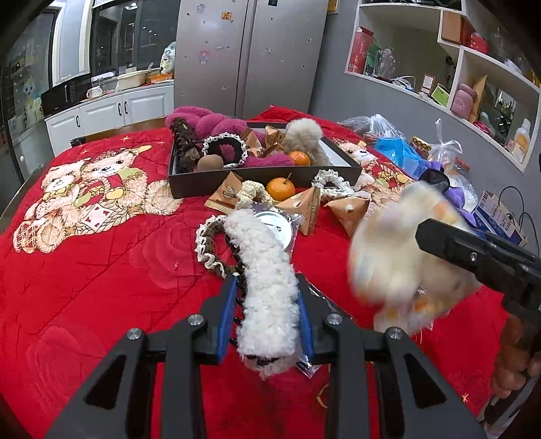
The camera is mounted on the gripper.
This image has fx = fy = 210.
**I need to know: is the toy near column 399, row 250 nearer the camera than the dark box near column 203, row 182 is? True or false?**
True

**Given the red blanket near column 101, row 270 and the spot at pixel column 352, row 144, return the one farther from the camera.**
Probably the spot at pixel column 352, row 144.

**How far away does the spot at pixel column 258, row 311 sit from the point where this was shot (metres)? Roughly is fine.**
Maybe 0.09 metres.

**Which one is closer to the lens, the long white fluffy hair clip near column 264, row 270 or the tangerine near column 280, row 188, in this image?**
The long white fluffy hair clip is closer.

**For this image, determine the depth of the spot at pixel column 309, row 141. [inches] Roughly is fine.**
Approximately 13 inches.

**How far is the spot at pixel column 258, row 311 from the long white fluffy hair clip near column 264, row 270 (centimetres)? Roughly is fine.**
Looks like 2 centimetres.

